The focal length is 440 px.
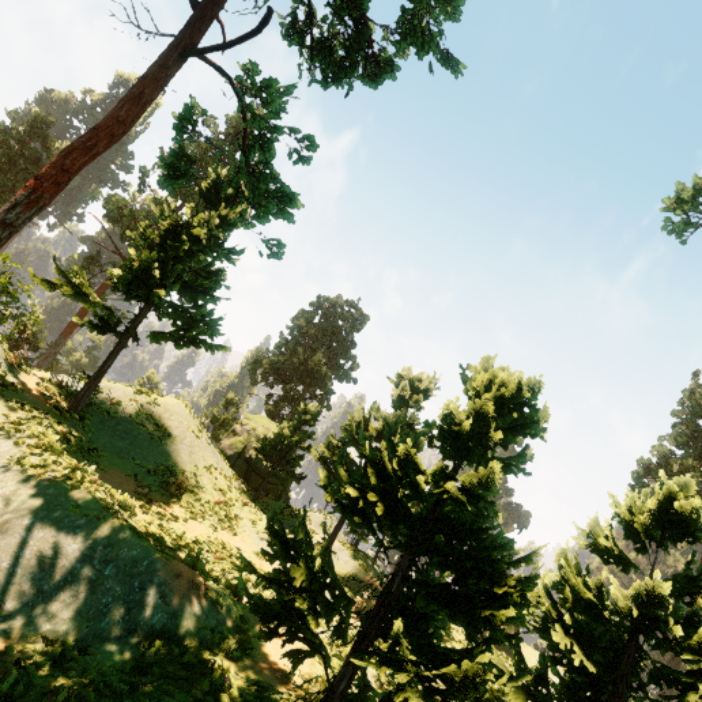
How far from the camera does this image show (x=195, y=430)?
2048 centimetres

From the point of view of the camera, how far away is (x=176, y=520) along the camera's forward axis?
47.9ft

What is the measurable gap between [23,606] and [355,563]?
1843cm

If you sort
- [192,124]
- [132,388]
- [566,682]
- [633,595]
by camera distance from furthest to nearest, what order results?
[132,388] > [192,124] > [566,682] > [633,595]

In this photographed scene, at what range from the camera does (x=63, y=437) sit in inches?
562

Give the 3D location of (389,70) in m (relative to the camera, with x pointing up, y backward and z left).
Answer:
(8.88, -13.94, -1.20)

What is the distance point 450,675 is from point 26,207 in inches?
471

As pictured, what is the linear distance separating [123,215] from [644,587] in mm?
46690

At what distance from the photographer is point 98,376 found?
54.1 feet

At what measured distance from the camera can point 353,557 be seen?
24.6 meters

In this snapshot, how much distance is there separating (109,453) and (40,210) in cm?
946

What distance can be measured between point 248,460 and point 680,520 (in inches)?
925

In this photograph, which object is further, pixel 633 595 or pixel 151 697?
pixel 151 697

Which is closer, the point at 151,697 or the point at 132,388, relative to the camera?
the point at 151,697

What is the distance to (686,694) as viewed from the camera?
5038 millimetres

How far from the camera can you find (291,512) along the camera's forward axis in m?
25.0

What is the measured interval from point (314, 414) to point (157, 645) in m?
16.8

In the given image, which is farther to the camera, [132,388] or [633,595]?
[132,388]

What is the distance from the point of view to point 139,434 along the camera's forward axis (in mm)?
17709

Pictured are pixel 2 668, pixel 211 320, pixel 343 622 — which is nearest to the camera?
pixel 343 622

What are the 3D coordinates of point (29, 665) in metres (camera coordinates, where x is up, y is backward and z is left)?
(-5.46, -7.36, 5.58)

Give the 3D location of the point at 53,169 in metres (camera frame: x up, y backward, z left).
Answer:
(4.19, -10.02, 6.90)

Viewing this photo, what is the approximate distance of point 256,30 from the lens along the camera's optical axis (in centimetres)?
905
